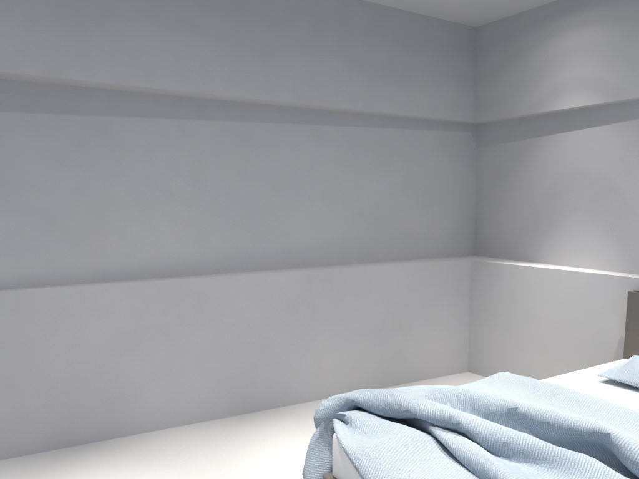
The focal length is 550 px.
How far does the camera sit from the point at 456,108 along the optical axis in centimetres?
436

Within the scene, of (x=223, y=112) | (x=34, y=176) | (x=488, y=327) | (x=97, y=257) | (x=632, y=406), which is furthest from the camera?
(x=488, y=327)

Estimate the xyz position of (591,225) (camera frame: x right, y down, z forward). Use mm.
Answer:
(1852, -95, 3763)

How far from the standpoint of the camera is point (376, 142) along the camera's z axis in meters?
4.10

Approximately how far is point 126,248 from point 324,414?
158 centimetres

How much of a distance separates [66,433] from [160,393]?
530 mm

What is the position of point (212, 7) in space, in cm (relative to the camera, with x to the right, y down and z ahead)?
(-63, -137, 325)

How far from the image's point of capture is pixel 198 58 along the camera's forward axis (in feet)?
10.6

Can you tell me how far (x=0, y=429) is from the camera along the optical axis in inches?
115

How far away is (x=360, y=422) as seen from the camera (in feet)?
7.06

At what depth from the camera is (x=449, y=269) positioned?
14.0ft

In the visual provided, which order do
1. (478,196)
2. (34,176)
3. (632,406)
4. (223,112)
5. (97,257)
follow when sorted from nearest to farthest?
(632,406), (34,176), (97,257), (223,112), (478,196)

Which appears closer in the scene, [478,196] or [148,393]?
[148,393]

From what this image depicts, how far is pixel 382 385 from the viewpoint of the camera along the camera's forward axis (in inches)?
159

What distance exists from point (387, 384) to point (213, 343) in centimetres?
139

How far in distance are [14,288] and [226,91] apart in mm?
1619

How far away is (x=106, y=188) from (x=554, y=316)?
3.03 meters

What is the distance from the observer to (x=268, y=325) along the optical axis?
11.8ft

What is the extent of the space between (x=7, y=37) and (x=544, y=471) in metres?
3.01

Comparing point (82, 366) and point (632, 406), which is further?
point (82, 366)

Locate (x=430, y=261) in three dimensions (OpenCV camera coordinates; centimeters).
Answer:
(86, 17, 428)

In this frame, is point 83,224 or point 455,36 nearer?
point 83,224

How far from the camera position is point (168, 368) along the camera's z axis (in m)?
3.31
